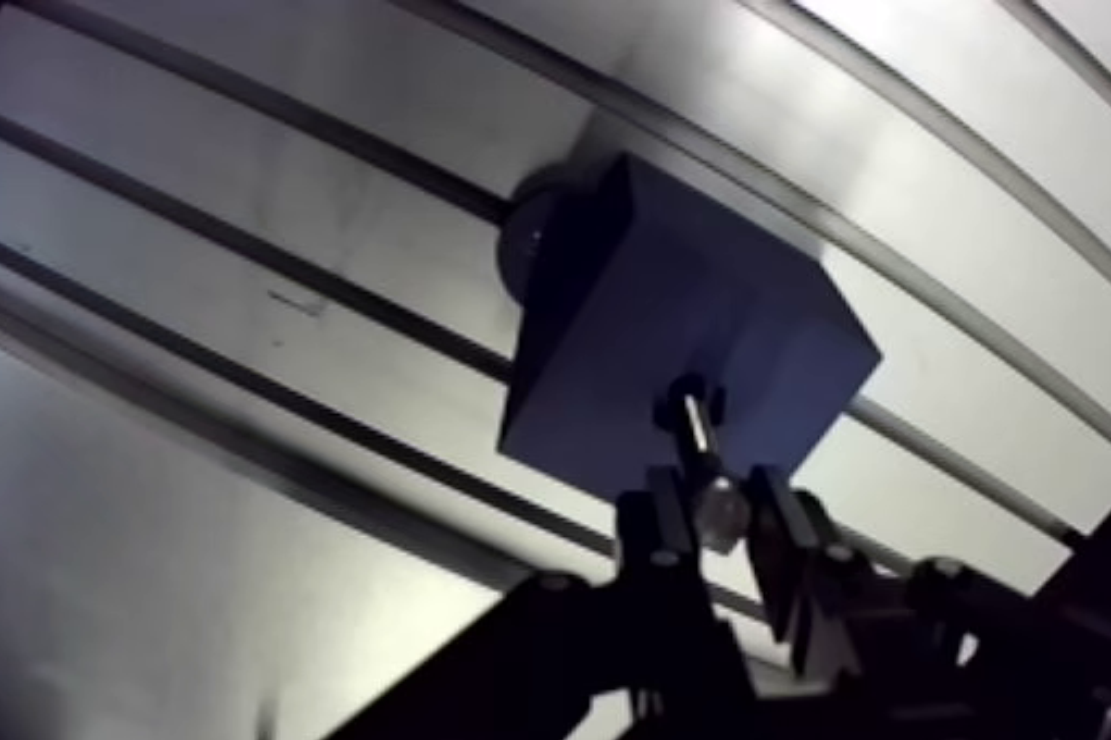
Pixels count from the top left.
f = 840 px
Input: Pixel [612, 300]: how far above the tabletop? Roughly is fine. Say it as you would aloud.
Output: Seven centimetres
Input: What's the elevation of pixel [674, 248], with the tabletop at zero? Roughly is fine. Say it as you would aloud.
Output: Seven centimetres
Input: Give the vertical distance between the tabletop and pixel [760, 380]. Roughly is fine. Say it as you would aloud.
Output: Seven centimetres
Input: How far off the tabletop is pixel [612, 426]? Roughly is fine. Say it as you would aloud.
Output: Seven centimetres
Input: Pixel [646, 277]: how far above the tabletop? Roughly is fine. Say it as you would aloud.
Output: Seven centimetres
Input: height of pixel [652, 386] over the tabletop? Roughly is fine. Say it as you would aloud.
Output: Seven centimetres
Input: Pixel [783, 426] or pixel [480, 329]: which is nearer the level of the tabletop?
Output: Pixel [480, 329]
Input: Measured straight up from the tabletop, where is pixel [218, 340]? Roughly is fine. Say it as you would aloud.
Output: Zero centimetres
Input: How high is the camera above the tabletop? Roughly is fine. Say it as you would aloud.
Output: Twenty-six centimetres
